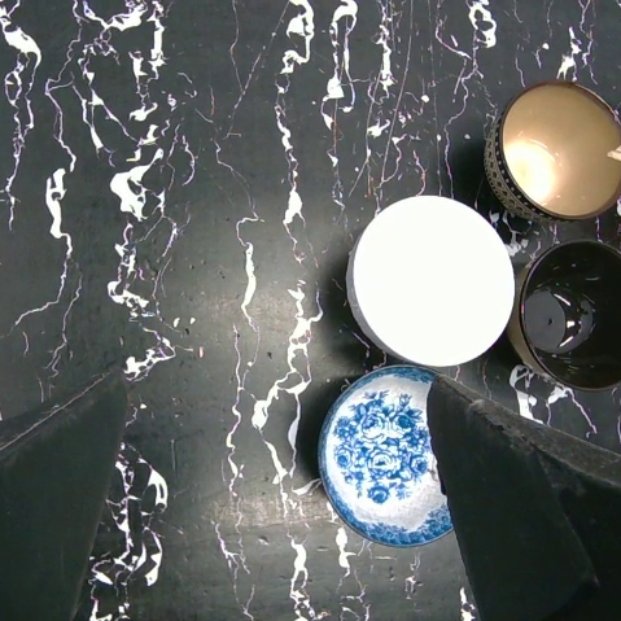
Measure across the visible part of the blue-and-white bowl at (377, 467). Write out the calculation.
Real size ≈ 11.1 cm
Edges: (370, 374), (391, 545)
Size in pixels = √((391 − 370)² + (545 − 374)²) = 172 px
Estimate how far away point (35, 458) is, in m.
0.091
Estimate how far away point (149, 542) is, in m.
0.353
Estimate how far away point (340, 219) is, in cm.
40.5
